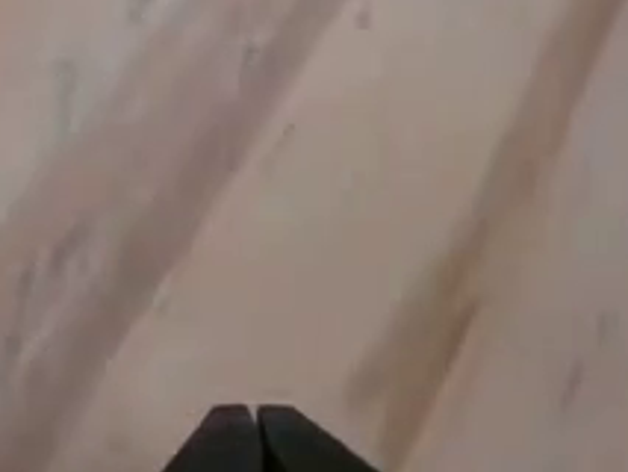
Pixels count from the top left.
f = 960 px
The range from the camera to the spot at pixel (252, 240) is 14.6 cm.
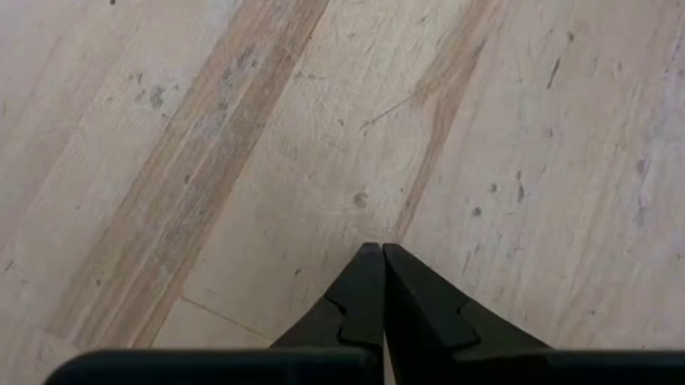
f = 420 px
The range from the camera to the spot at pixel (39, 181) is 10.8 cm.
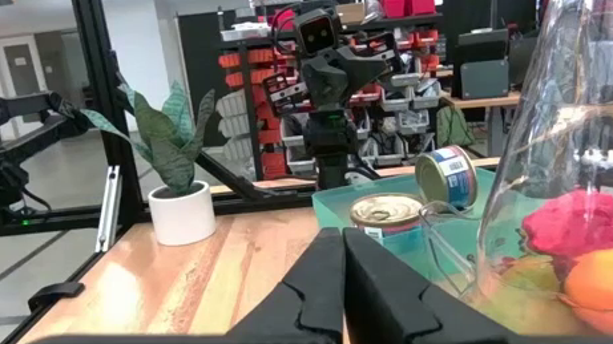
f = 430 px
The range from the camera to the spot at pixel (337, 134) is 68.6 cm.
